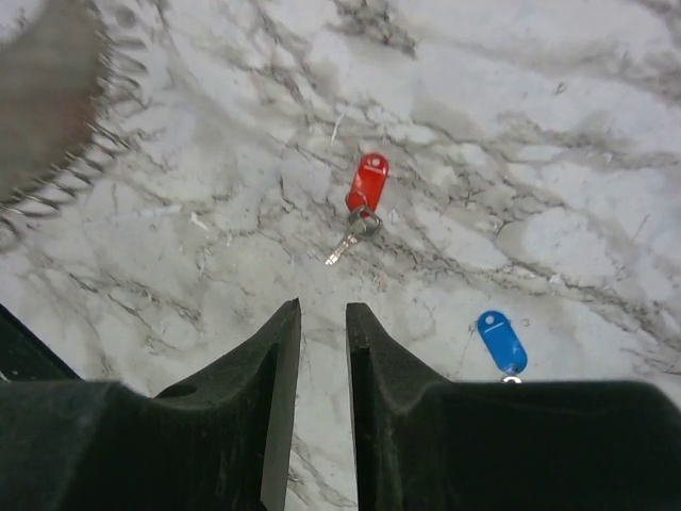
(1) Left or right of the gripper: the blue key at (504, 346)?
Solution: right
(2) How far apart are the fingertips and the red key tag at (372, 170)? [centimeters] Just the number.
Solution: 18.5
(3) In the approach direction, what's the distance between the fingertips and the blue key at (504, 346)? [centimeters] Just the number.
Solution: 5.9
